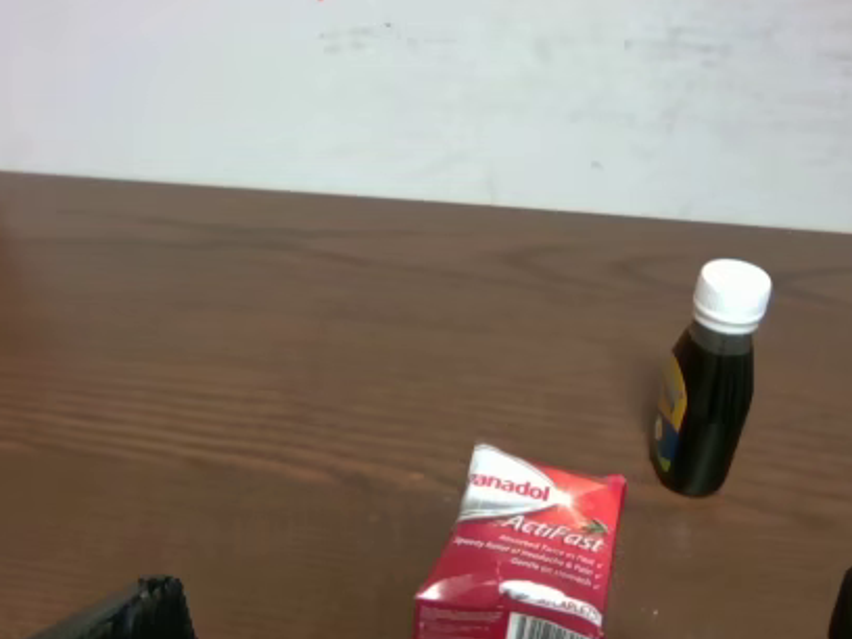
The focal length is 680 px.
teleop here, will the bottle fit between the pads at 2 centimeters open?

No

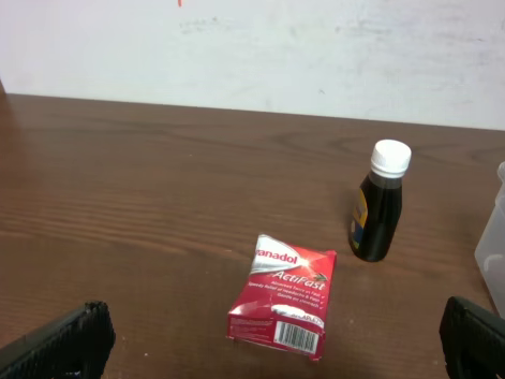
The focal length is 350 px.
teleop here, will the red Panadol packet fit between the pads at 13 centimeters open?

Yes

